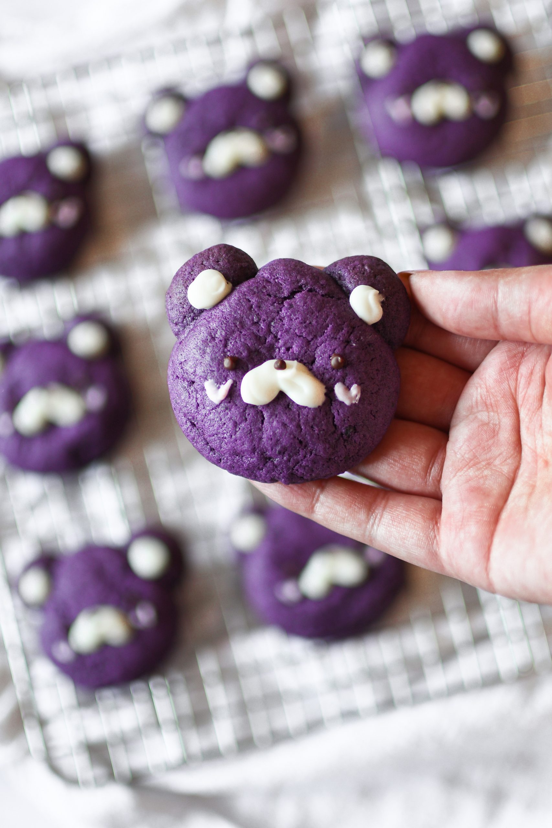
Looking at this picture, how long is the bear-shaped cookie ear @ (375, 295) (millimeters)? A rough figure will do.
26 millimeters.

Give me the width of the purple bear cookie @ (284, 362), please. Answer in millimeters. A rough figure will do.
59 millimeters.

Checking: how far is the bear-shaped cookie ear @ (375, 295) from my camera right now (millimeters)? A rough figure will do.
281 millimeters.

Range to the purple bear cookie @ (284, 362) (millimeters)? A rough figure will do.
273 millimeters.

